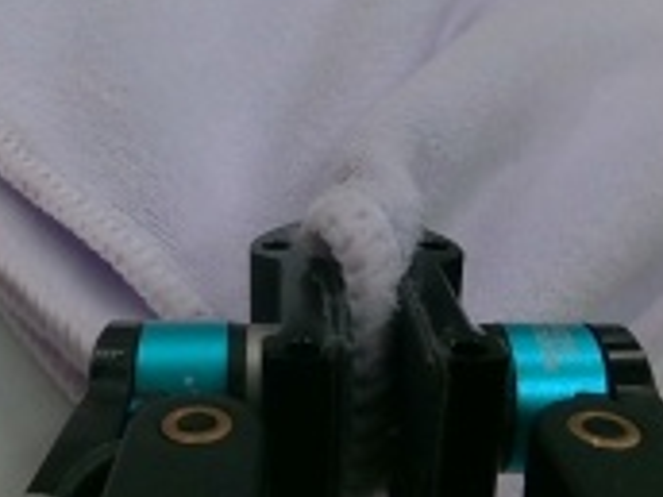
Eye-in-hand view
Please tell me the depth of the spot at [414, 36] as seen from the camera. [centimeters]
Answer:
21.6 centimeters
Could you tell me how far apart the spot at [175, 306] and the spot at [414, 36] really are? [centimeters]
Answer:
12.4 centimeters
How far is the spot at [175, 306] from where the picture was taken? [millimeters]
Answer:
117 millimeters
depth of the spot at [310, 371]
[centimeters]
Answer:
8.0 centimeters
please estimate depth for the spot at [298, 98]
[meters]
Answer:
0.193 meters
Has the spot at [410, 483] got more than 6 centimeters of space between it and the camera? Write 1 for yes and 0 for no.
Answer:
1
